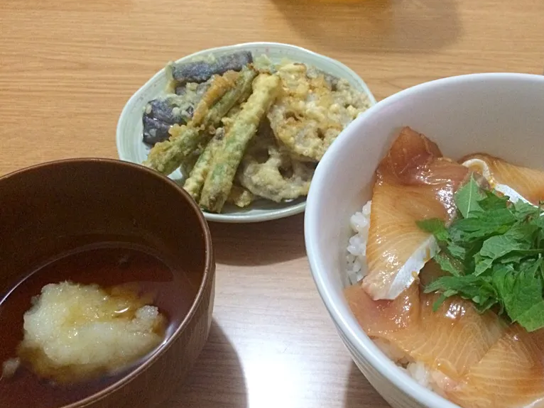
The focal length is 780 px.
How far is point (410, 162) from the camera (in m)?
0.36
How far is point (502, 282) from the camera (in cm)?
31.3
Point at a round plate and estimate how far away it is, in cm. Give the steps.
Position in the image: (158, 87)
Endpoints: (120, 153), (363, 81)
Size in the image = √((363 − 120)² + (153 − 81)²) = 253 px
Real size ≈ 15.0 cm
Distance from the camera = focal length × real size / size in the image = 780 × 15.0 / 253 = 46.2 cm
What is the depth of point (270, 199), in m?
0.42
